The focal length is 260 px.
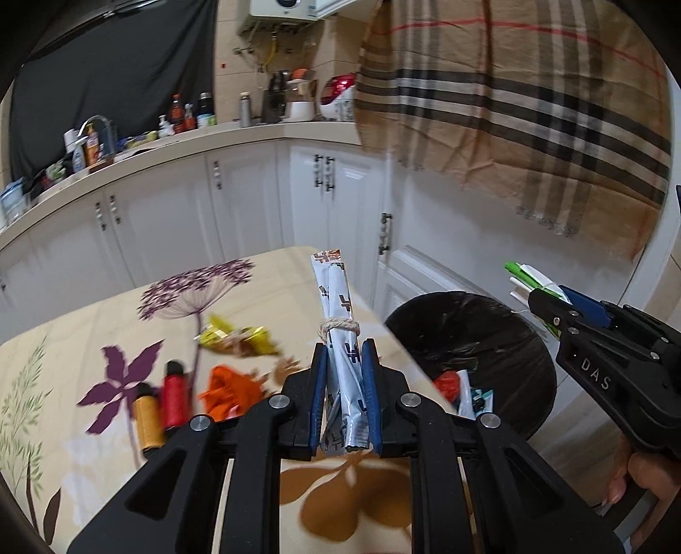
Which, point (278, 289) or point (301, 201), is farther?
point (301, 201)

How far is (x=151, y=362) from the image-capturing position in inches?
7.86

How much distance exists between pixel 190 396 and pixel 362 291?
2.394ft

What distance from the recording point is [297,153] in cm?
92.4

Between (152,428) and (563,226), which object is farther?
(563,226)

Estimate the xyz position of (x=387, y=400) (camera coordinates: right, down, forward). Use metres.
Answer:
(0.014, 0.037, 0.079)

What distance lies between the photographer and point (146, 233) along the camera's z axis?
2.579ft

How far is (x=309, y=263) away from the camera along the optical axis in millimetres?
339

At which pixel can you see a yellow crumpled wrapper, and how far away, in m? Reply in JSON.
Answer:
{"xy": [238, 338], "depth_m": 0.210}

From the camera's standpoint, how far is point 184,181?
788 millimetres

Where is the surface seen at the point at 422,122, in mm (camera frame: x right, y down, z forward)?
(143, -301, 396)

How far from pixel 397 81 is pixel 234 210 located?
32.26 inches

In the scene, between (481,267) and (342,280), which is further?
(481,267)

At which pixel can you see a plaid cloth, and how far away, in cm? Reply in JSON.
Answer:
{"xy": [531, 106], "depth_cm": 22.6}

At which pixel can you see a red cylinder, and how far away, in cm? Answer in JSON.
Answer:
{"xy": [175, 396], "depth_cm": 15.7}

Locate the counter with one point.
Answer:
(106, 332)

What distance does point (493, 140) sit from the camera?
0.308 m

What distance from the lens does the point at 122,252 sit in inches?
29.41

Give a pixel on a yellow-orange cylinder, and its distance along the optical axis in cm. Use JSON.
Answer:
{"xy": [147, 420], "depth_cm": 13.4}

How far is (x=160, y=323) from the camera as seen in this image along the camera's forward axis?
0.792 ft

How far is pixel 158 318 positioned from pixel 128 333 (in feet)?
0.151

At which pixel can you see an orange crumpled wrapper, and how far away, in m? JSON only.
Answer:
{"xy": [230, 388], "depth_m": 0.155}

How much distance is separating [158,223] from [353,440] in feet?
3.483
